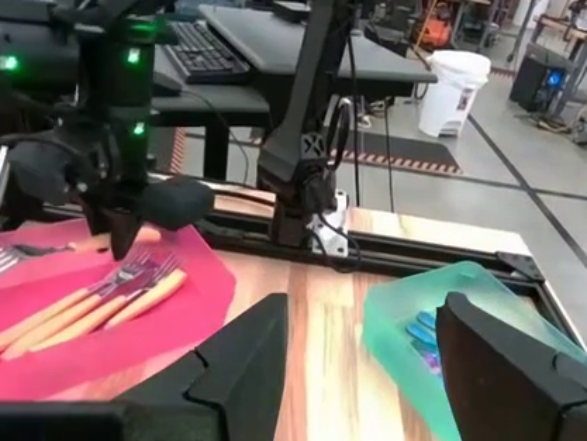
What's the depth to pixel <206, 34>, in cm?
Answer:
123.6 cm.
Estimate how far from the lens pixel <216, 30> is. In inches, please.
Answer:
48.9 in.
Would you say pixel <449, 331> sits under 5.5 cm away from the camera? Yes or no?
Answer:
No.
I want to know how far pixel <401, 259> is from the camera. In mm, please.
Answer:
667 mm.
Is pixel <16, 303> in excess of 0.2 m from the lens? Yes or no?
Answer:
Yes.
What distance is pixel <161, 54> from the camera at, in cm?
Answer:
111.3 cm.
